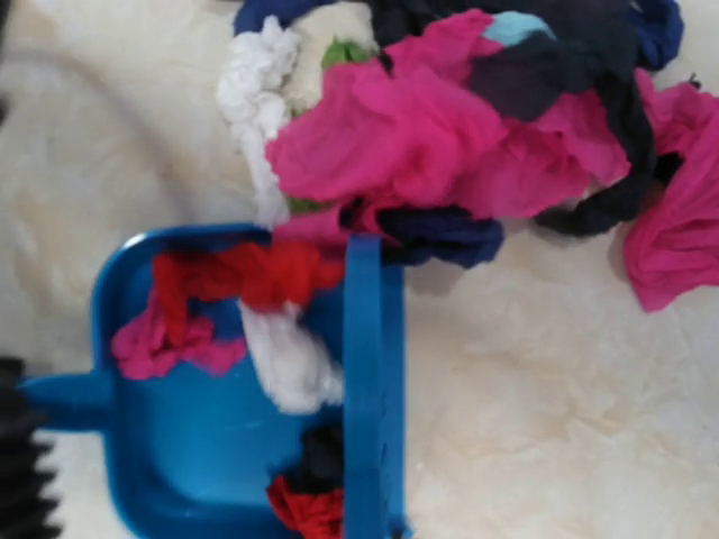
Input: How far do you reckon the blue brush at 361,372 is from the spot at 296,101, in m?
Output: approx. 0.109 m
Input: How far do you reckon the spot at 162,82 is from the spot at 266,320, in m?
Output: approx. 0.099 m
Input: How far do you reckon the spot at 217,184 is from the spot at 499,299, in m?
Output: approx. 0.116 m
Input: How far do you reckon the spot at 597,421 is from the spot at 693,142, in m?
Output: approx. 0.119 m
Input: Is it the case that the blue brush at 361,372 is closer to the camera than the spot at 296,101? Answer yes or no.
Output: yes
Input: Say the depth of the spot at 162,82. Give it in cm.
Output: approx. 20.5 cm
